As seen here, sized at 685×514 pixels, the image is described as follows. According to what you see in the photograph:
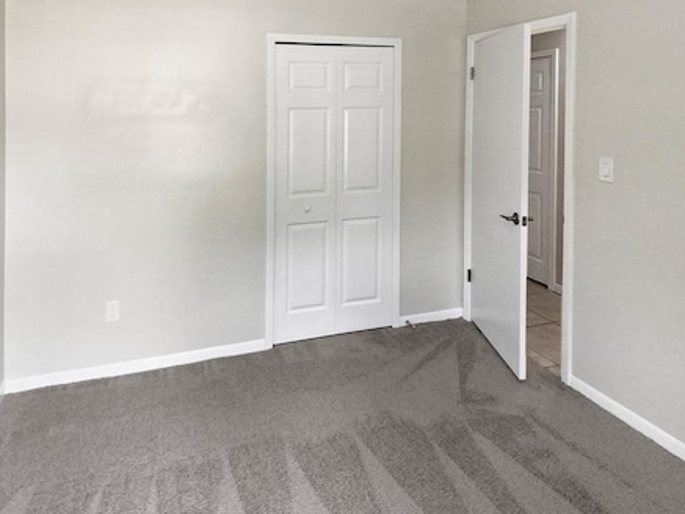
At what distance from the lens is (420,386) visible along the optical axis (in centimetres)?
316

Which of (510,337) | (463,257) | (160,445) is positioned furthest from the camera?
(463,257)

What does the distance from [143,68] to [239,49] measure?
1.88 ft

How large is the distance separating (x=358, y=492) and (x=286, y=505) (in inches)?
11.3

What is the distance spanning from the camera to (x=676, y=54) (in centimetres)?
231

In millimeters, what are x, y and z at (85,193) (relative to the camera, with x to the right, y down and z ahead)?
(-1459, -365, 3128)

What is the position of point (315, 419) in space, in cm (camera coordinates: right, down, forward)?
(-13, 81, 284)

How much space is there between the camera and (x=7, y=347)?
3.13 metres

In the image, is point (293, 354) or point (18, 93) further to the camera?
point (293, 354)

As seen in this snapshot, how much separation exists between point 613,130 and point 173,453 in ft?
8.54

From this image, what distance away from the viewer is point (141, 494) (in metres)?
2.28

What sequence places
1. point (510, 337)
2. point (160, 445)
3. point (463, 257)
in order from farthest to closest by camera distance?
1. point (463, 257)
2. point (510, 337)
3. point (160, 445)

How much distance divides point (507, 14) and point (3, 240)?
127 inches

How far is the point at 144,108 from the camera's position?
10.4ft

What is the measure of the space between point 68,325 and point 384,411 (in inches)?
74.0

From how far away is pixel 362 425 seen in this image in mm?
2764

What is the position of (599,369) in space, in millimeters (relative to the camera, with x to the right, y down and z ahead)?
(1360, 587, 2923)

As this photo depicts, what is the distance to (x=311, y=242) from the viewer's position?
370 cm

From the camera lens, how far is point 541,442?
8.44 feet

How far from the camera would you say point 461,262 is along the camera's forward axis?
413 centimetres

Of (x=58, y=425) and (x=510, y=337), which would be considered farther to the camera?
(x=510, y=337)

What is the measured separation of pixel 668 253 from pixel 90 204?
3006 mm
